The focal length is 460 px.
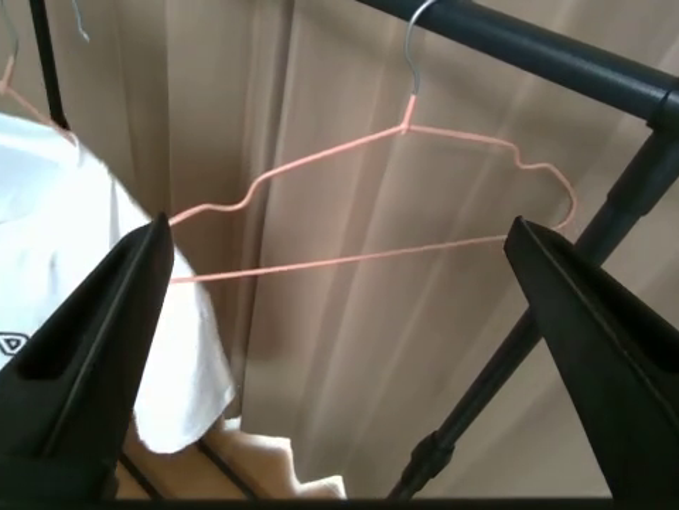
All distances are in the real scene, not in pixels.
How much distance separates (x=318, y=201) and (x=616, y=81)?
1.675 ft

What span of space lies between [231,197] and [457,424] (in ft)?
2.017

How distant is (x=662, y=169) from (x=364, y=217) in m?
0.436

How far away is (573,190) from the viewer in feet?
1.579

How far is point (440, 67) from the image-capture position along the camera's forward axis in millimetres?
501

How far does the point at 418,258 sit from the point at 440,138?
0.198m

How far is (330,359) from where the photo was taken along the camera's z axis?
0.870 meters

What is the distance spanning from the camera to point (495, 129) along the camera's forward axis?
524 millimetres

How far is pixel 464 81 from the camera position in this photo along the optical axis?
50.3 centimetres

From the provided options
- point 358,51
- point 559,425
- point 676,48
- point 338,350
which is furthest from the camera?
point 338,350

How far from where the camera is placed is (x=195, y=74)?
73.1 centimetres

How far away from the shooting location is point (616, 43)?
417 millimetres

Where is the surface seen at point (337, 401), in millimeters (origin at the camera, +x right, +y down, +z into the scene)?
(-4, 302, 955)

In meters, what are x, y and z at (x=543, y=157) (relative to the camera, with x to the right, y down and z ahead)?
(0.217, -0.103, 0.502)

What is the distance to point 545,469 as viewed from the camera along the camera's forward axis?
710mm

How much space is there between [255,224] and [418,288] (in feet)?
1.053

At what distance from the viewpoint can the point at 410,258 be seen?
2.253 feet

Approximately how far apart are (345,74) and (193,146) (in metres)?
0.366

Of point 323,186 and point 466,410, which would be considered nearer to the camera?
point 466,410

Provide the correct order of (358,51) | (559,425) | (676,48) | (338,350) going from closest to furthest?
(676,48) → (358,51) → (559,425) → (338,350)

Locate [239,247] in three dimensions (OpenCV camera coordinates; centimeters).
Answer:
(-20.5, -1.7, 94.3)

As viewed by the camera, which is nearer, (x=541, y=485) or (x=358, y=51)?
(x=358, y=51)

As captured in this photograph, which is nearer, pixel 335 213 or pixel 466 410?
pixel 466 410
